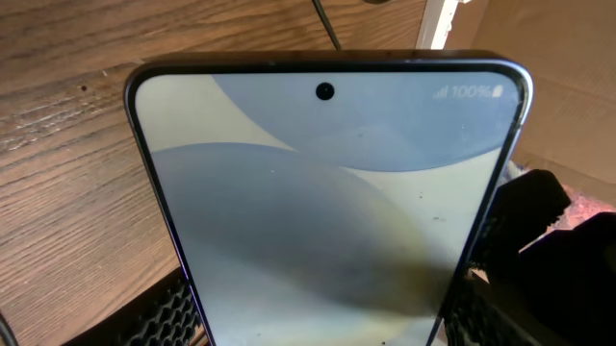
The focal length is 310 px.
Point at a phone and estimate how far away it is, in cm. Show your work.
Position in the image: (325, 158)
Endpoints: (158, 198), (490, 198)
Span in pixels = 490 - 158 = 332 px
True span ~ 7.3 cm
Depth = focal length * true span / span in pixels = 310 * 7.3 / 332 = 6.8 cm
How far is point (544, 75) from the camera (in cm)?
65.7
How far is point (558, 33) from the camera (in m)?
0.609
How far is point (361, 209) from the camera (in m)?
0.069
